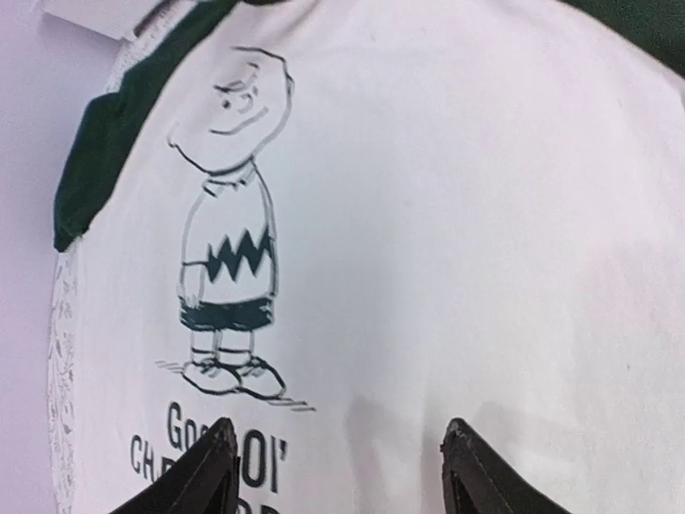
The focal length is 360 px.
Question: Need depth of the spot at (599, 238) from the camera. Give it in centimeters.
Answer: Its depth is about 9.8 centimeters.

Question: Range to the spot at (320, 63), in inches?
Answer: 7.1 inches.

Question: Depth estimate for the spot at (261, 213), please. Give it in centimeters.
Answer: 18.1 centimeters.

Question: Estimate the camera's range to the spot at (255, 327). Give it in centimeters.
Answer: About 16.8 centimeters from the camera.

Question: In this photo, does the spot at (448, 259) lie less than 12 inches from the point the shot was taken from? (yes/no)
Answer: yes

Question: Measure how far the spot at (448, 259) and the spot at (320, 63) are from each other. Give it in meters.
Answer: Somewhere around 0.129 meters.

